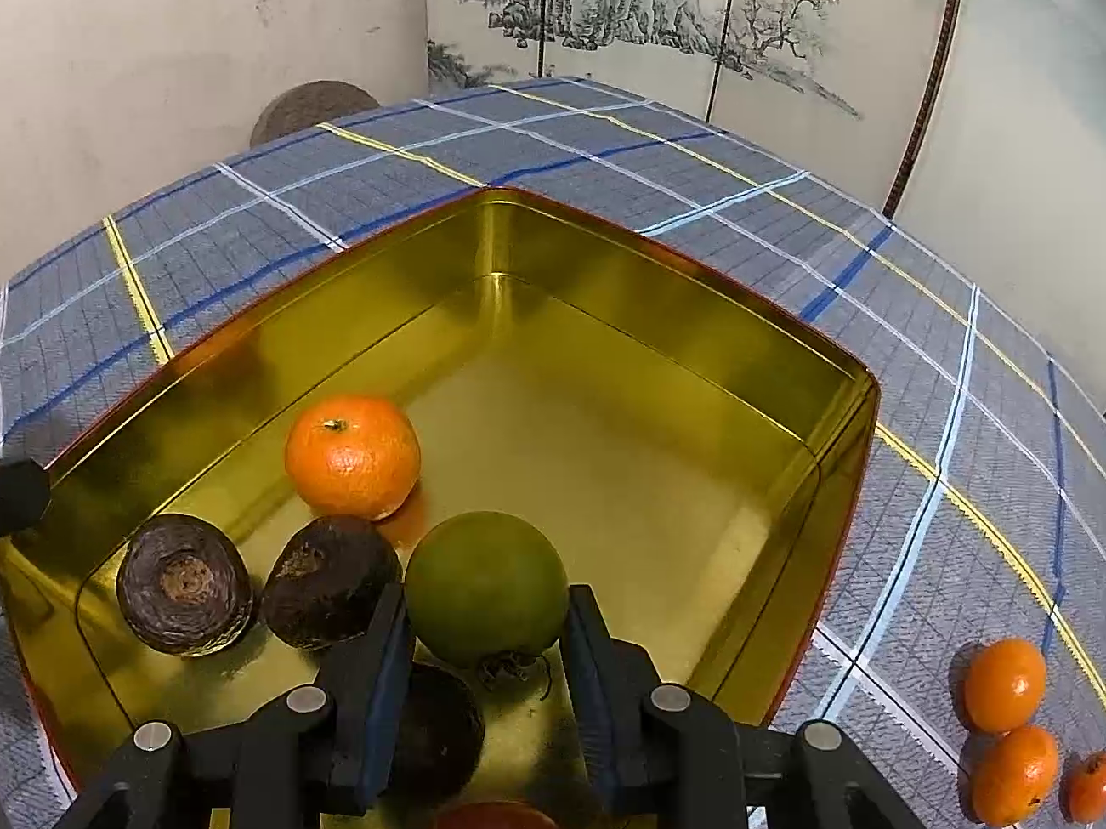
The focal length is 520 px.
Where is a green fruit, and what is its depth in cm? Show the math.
Pixel: (486, 585)
Opposite edges: (406, 603), (565, 571)
Size in pixels = sqrt((565 - 406)**2 + (603 - 571)**2) = 162 px
Actual size ~ 3.3 cm
Depth = focal length * actual size / size in pixels = 520 * 3.3 / 162 = 10.6 cm
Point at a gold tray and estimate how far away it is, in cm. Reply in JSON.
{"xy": [585, 382], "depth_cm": 19.8}
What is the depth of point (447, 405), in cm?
19.1
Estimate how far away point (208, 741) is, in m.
0.07
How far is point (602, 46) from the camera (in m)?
0.91
